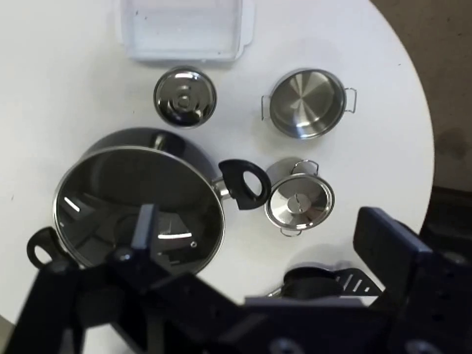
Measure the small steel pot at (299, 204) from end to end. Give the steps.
Real size ≈ 11.1 cm
Edges: (277, 163), (313, 226)
Apparent size = √((313 − 277)² + (226 − 163)²) = 73 px
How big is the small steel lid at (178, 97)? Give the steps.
Real size ≈ 9.1 cm
Edges: (154, 97), (216, 97)
Apparent size = 216 − 154 = 62 px
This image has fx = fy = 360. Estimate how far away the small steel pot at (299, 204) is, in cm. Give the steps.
Depth = focal length × real size / apparent size = 360 × 11.1 / 73 = 54.7 cm
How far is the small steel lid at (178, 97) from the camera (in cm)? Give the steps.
Depth = focal length × real size / apparent size = 360 × 9.1 / 62 = 52.8 cm
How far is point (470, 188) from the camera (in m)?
1.375
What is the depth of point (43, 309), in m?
0.090
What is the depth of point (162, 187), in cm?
61.6
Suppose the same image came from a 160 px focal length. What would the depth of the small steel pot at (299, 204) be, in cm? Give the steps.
Depth = focal length × real size / apparent size = 160 × 11.1 / 73 = 24.3 cm
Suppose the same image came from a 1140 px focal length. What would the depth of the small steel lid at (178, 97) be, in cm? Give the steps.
Depth = focal length × real size / apparent size = 1140 × 9.1 / 62 = 167.3 cm
